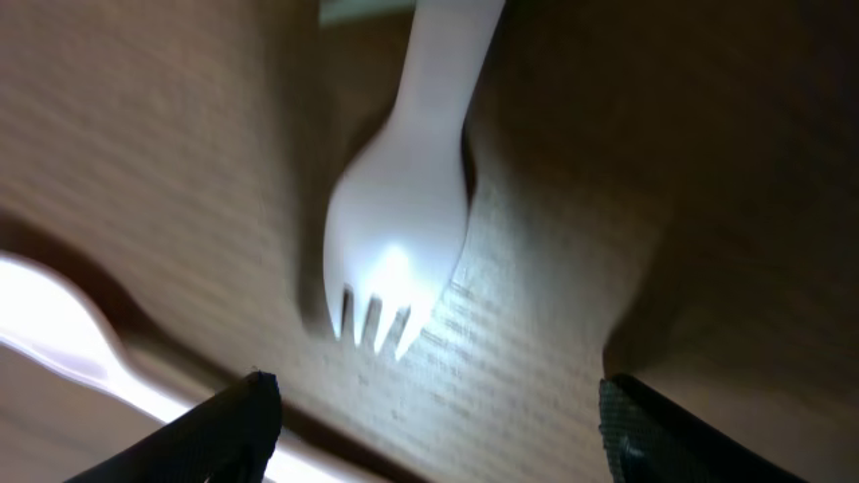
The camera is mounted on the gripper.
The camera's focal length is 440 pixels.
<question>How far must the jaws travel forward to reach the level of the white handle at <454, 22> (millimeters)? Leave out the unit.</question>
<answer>5</answer>
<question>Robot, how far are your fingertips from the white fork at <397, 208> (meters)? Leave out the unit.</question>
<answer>0.043</answer>
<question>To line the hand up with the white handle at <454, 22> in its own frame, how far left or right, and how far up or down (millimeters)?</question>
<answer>4 to the right; 73 up</answer>
